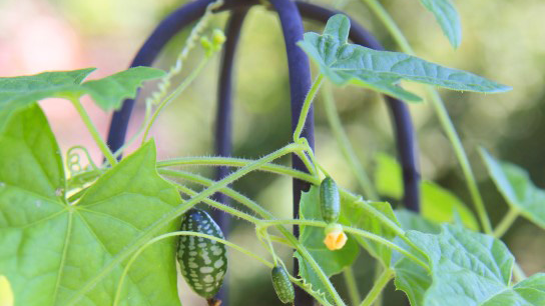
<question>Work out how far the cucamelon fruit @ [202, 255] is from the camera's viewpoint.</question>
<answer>336 millimetres</answer>
